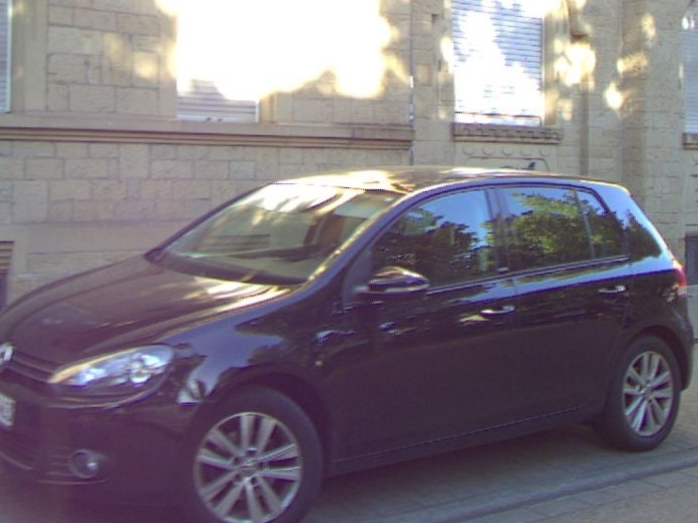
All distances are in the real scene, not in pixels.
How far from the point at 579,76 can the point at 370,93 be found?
131 inches

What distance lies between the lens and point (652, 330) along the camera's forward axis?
6.19 meters

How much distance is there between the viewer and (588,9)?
442 inches

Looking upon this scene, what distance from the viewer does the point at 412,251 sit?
6281mm

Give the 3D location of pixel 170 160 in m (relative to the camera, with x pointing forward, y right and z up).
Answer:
(7.68, -1.41, 0.76)

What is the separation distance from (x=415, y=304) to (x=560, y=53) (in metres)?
7.37

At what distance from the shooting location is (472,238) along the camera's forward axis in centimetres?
514

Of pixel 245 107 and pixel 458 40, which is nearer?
pixel 245 107

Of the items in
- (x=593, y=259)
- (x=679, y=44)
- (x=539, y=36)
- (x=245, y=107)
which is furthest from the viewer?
(x=679, y=44)

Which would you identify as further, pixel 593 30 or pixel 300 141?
pixel 593 30

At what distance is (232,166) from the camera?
8.05 metres

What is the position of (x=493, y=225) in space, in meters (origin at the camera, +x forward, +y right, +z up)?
(5.11, 0.70, 0.18)

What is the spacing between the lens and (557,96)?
1114cm

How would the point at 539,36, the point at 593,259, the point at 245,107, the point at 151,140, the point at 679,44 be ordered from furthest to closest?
the point at 679,44, the point at 539,36, the point at 245,107, the point at 151,140, the point at 593,259

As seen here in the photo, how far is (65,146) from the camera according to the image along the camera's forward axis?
713 centimetres

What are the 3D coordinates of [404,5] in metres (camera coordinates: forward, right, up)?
(9.24, 0.51, 2.31)

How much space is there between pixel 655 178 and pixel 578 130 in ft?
3.42

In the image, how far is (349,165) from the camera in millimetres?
8859

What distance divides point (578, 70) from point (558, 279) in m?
6.46

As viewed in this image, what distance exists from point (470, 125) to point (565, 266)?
16.5 ft

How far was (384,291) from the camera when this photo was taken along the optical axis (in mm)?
4353

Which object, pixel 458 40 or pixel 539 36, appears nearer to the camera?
pixel 458 40

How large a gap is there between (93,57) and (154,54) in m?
0.55
